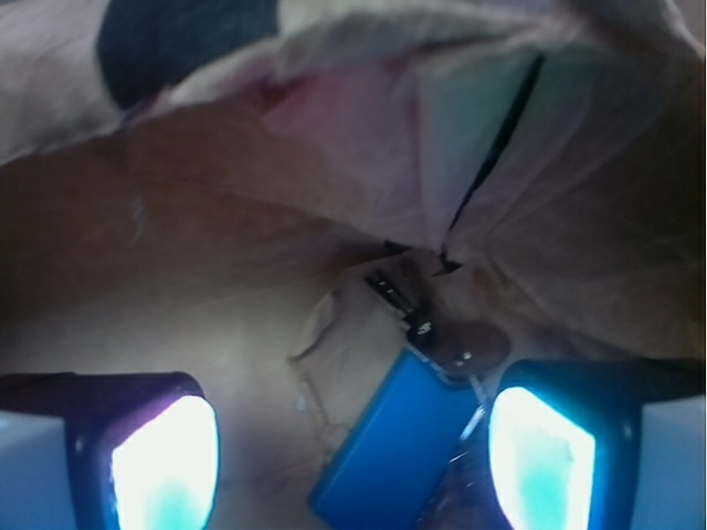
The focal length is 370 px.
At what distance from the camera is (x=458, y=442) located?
11.1cm

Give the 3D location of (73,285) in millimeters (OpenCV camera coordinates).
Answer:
(-93, 5, 124)

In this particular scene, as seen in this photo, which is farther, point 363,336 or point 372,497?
point 363,336

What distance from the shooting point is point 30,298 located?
12.1 cm

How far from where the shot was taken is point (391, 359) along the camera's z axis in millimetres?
133

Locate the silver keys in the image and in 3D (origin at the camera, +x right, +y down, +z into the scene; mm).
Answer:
(447, 338), at (38, 23, 122)

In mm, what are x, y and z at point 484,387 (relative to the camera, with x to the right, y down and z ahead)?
(48, 38, 116)

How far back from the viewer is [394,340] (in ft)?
0.444

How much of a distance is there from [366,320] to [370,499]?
0.191ft

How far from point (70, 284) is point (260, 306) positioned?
0.221 feet

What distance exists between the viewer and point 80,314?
0.409ft

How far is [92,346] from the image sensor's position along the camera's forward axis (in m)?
0.123

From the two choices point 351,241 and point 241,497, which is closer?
point 241,497

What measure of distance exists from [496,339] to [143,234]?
0.414 ft

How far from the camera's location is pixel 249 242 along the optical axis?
0.453 ft

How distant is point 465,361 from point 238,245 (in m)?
0.090

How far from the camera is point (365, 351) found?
0.133m

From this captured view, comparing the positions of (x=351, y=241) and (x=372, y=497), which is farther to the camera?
(x=351, y=241)
